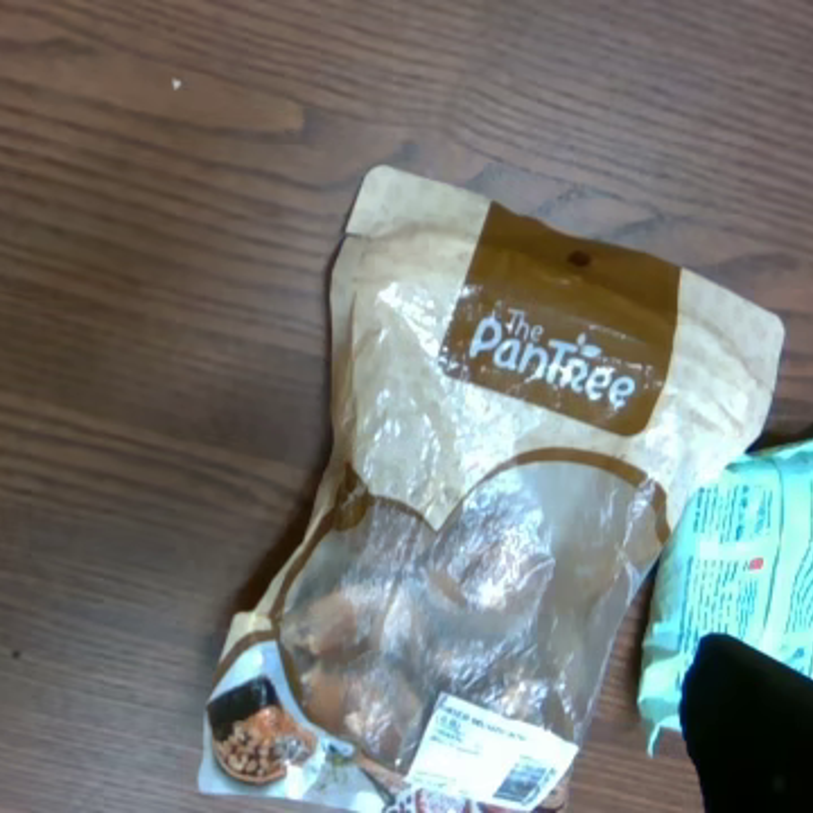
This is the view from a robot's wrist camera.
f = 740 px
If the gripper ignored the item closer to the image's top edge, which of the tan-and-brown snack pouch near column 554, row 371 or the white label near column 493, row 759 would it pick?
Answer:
The white label.
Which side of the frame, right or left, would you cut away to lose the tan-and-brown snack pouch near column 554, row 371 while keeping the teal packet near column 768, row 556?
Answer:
Left.
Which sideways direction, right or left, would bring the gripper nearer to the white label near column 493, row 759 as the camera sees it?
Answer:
Right.
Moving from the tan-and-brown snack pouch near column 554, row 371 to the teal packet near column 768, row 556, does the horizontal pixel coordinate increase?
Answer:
Yes.
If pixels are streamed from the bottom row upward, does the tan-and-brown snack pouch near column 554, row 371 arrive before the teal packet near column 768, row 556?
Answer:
No.
